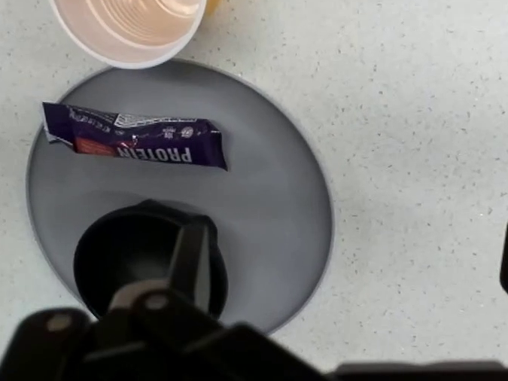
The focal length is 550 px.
The actual length of the purple protein bar at (x=178, y=141) is close to 0.145m.
In the real scene, the round grey plate at (x=266, y=201) and the purple protein bar at (x=178, y=141) are separated by 0.089m, point to point.
